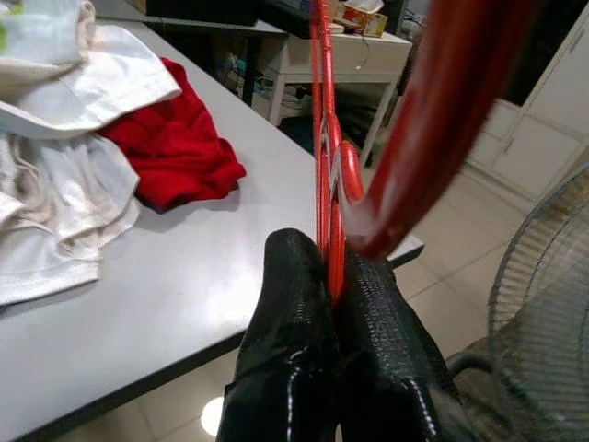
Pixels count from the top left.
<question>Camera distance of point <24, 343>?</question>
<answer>192 millimeters.</answer>
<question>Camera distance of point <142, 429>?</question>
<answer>845 millimeters.</answer>
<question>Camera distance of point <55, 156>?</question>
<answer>249 millimeters.</answer>
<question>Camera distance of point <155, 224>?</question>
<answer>290 millimeters.</answer>
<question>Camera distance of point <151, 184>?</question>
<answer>289 millimeters.</answer>
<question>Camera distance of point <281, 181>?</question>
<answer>389 millimeters.</answer>
